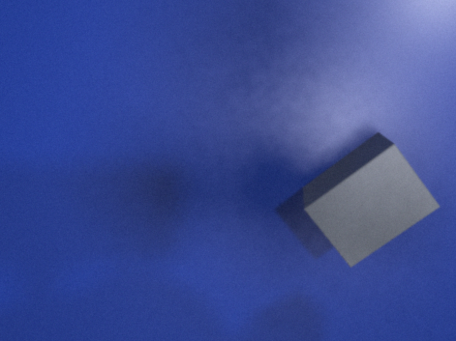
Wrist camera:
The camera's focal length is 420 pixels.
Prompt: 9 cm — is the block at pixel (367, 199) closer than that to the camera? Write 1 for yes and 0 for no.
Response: 0

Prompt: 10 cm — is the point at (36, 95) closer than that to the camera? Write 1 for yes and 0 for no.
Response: 0

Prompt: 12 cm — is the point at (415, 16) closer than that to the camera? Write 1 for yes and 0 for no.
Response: 0

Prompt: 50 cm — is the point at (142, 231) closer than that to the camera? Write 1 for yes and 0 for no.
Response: 1

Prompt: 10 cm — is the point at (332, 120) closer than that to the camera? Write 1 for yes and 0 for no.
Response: 0

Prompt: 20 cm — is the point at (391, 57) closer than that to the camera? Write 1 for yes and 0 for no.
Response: 1

